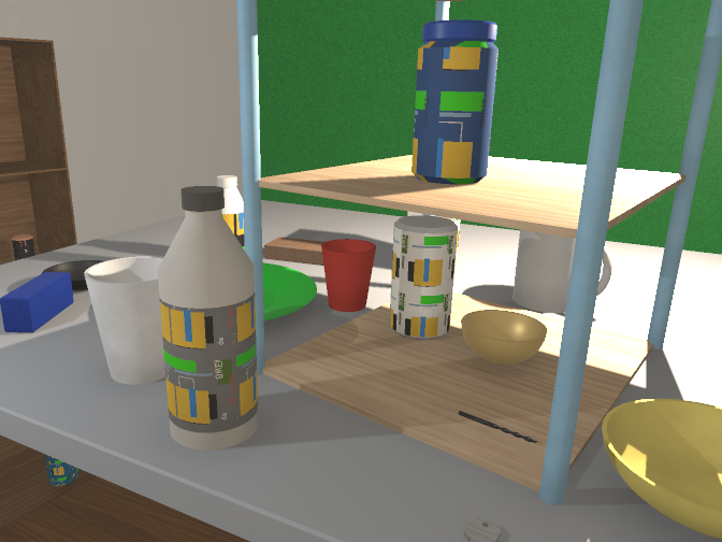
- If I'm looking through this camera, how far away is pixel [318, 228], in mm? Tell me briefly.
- The depth is 1124 millimeters.
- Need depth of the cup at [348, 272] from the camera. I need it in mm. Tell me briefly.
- About 694 millimeters from the camera.
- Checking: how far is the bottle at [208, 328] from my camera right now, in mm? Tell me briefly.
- I'd estimate 409 millimeters.
